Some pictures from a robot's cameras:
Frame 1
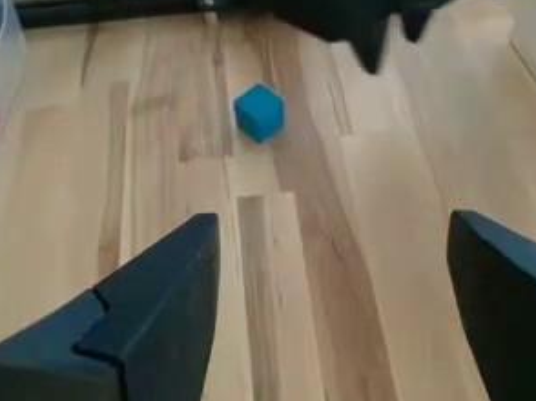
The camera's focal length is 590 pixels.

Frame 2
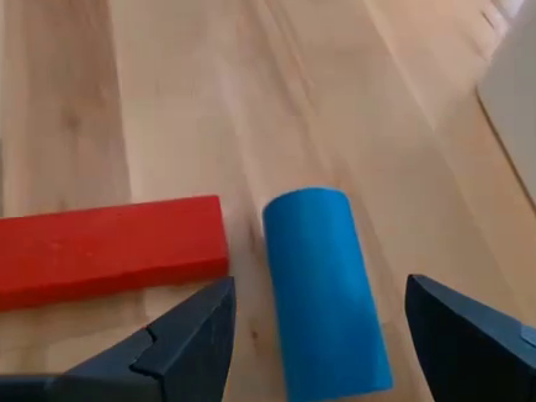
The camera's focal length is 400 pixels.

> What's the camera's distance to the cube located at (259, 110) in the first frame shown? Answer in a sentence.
The scene depth at the cube located at (259, 110) in the first frame shown is 47.4 centimetres.
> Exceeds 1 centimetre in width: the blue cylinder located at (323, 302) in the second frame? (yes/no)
yes
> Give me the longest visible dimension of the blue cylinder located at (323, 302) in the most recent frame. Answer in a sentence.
The true length of the blue cylinder located at (323, 302) in the most recent frame, not its pixel size, is 6.3 centimetres.
